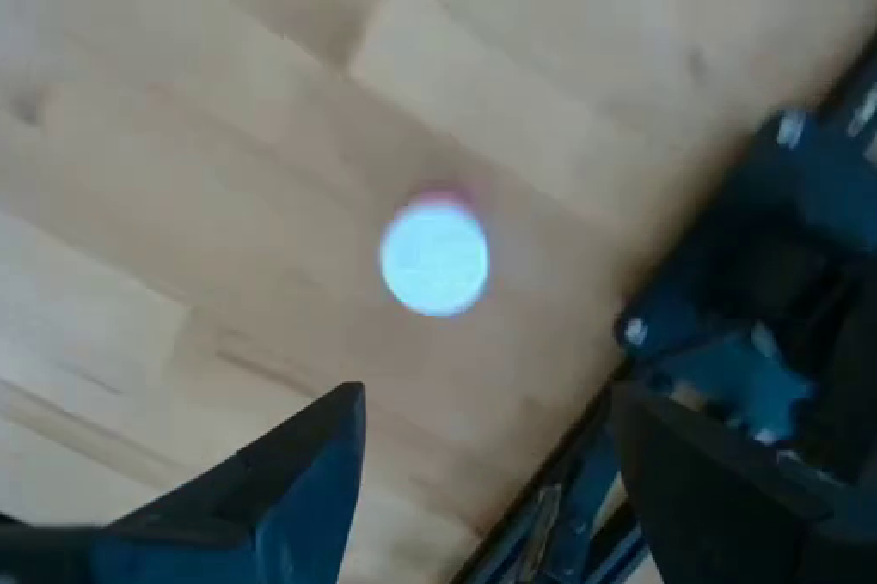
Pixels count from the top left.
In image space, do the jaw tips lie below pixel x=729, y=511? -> no
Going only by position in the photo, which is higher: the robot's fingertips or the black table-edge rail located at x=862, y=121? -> the black table-edge rail located at x=862, y=121
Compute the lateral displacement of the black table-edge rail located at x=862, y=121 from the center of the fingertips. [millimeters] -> right: 161
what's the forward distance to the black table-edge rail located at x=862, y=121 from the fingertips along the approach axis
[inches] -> 5.6
